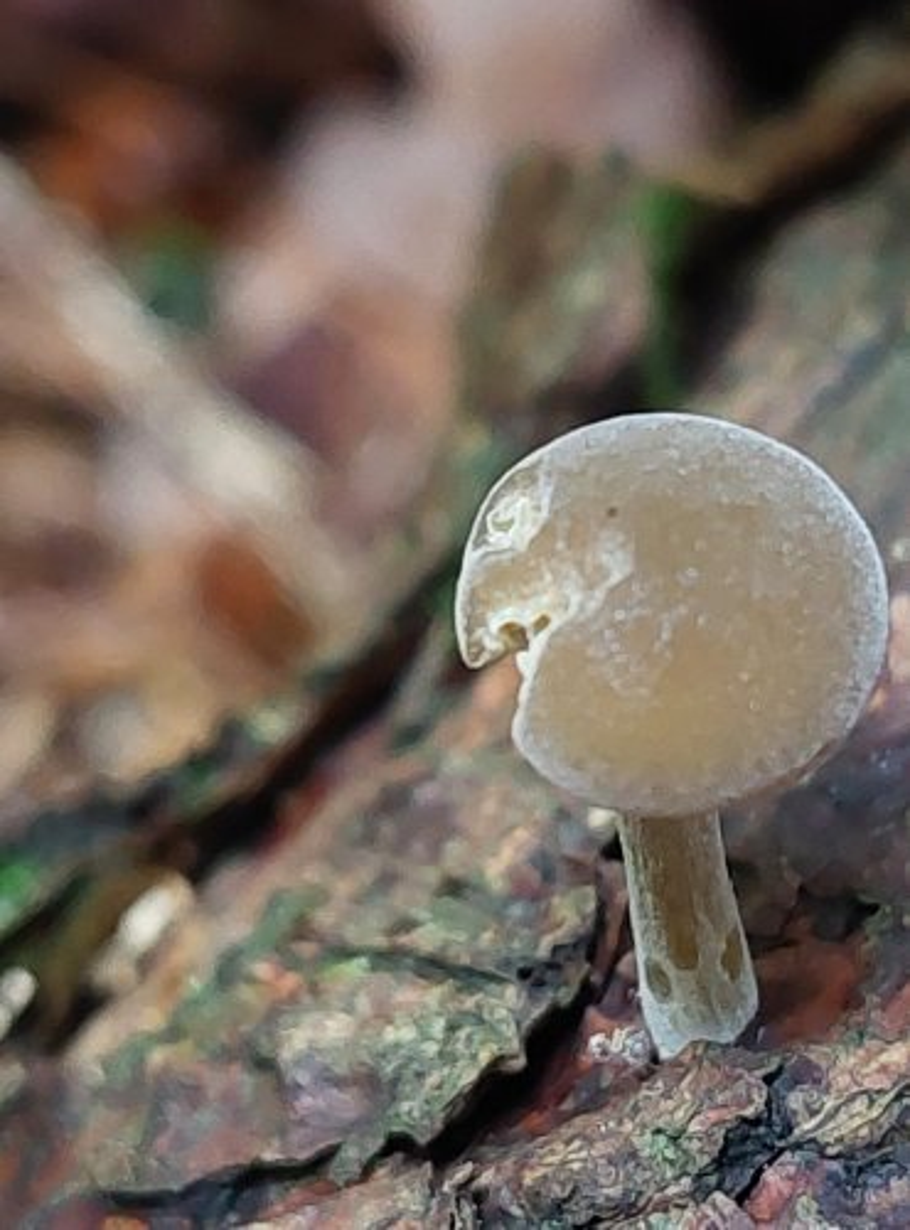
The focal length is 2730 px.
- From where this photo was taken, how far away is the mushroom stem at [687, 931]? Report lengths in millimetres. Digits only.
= 91
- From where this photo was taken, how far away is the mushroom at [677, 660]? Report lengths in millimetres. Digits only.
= 82
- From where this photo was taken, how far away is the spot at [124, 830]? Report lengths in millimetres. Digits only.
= 121
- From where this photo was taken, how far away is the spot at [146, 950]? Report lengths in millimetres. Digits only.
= 115
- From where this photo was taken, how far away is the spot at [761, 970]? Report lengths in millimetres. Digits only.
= 95
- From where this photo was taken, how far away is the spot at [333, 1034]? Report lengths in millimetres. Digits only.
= 99
